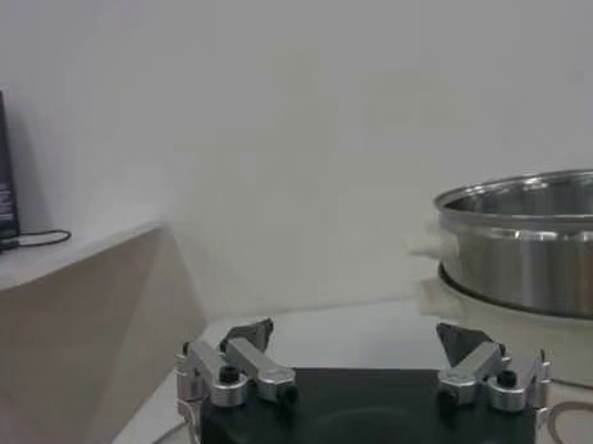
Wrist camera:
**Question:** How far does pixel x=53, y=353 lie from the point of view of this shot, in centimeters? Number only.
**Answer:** 92.2

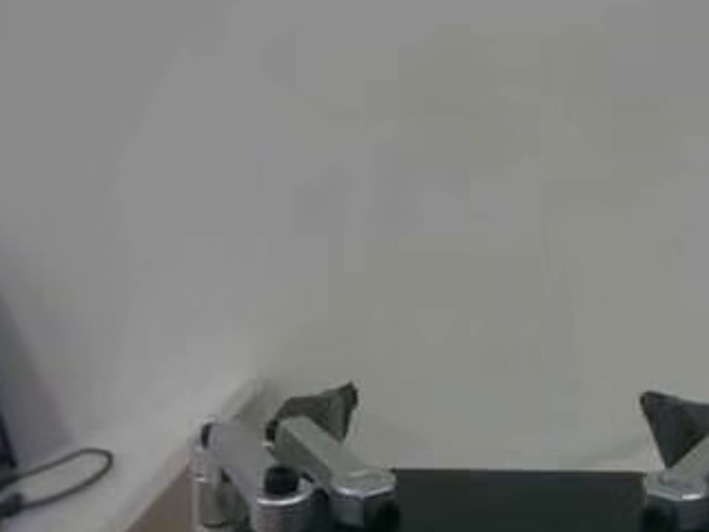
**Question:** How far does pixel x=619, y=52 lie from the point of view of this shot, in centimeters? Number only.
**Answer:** 62.7

